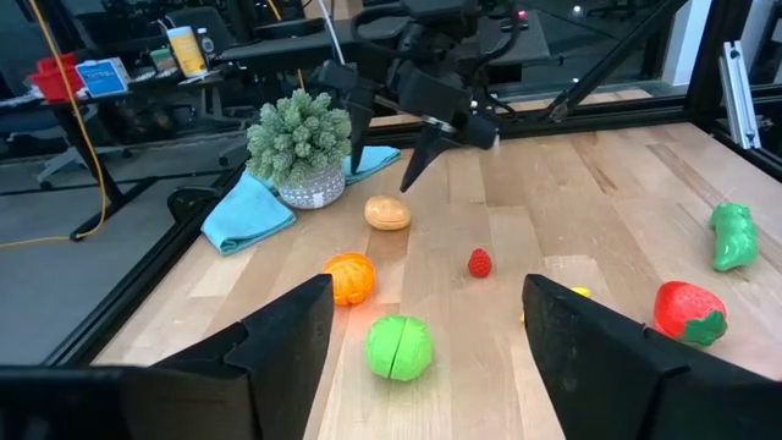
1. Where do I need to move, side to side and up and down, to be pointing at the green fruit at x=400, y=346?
Left: 0.7 cm; down: 12.4 cm
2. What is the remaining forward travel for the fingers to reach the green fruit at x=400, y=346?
Approximately 14.0 cm
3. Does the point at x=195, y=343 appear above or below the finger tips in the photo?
Below
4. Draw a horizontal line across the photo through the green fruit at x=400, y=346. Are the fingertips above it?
Yes
